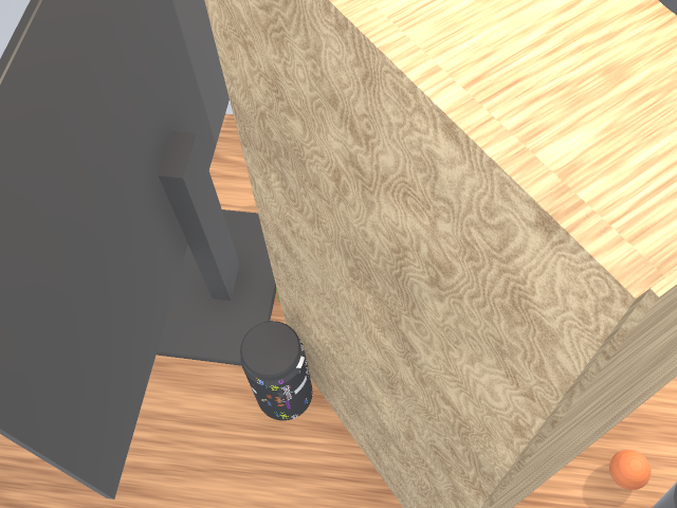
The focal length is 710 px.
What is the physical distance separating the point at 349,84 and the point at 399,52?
0.044 m

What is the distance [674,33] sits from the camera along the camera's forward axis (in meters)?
0.258

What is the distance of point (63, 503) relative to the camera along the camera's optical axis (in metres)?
0.810

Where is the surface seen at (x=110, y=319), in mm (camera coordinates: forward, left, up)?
(615, 197, -56)

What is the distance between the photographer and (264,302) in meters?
0.915

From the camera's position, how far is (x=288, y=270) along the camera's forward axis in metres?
0.627

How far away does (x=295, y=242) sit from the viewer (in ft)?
1.785

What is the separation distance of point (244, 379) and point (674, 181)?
0.708m

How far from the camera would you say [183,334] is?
897 millimetres

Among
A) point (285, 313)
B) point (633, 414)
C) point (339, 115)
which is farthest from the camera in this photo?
point (633, 414)

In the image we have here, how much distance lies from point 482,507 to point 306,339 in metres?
0.287

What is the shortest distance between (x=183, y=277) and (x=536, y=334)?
0.720 metres

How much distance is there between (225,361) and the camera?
878 millimetres

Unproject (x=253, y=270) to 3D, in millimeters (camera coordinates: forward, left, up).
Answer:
(939, 113, -22)

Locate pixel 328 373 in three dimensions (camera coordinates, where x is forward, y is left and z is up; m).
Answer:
(0.738, 0.010, -0.124)

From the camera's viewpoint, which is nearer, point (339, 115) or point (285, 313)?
point (339, 115)

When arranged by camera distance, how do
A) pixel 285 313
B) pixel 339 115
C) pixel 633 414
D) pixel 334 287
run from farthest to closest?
pixel 633 414 → pixel 285 313 → pixel 334 287 → pixel 339 115

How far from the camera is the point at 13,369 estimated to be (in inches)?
18.47

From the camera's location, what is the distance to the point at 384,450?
2.294ft

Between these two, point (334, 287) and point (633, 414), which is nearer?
point (334, 287)

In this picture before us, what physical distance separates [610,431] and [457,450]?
1.445 ft

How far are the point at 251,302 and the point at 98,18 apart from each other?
0.455 m

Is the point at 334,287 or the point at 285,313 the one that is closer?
the point at 334,287
